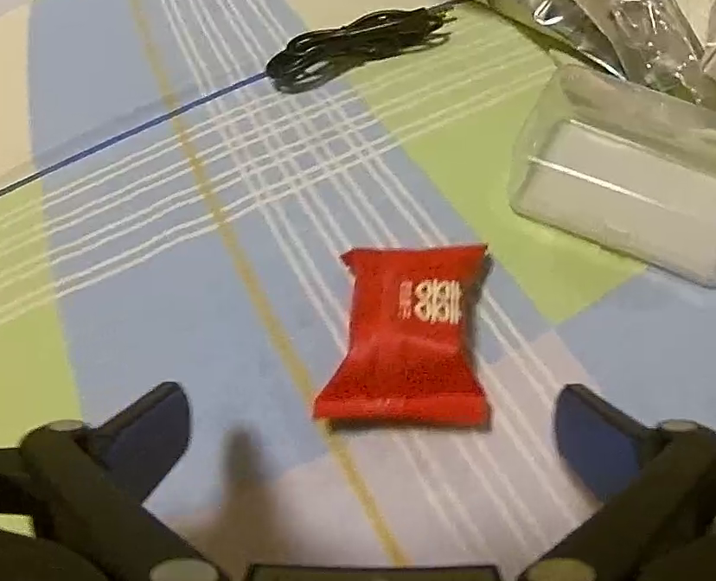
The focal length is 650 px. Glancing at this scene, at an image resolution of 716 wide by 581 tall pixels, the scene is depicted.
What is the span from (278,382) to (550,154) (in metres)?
0.131

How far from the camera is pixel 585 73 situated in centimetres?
25.1

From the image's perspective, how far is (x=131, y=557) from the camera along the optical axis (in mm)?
66

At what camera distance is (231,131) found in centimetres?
26.3

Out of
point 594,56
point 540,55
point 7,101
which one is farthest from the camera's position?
point 7,101

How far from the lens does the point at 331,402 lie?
0.583ft

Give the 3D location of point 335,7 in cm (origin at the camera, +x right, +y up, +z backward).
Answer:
(-1.2, 14.3, -30.6)

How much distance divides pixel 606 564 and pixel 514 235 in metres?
0.165

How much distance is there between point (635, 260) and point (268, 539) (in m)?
0.147

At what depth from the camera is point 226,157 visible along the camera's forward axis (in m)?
0.255

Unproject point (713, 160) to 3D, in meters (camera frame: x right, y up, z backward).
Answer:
(0.136, 0.048, -0.217)

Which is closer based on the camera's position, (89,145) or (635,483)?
(635,483)

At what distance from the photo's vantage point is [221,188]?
0.245 meters

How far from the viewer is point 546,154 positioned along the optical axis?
0.770 ft

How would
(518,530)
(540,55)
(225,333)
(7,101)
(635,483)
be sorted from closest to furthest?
(635,483) < (518,530) < (225,333) < (540,55) < (7,101)

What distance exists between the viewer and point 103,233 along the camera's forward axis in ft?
0.786

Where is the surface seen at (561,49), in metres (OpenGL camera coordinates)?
(0.094, 0.110, -0.274)

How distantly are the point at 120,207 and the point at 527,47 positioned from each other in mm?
194

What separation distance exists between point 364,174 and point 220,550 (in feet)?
0.474

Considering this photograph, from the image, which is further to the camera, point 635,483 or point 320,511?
point 320,511

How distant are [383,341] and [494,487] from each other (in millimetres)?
51

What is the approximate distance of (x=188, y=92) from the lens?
0.920ft
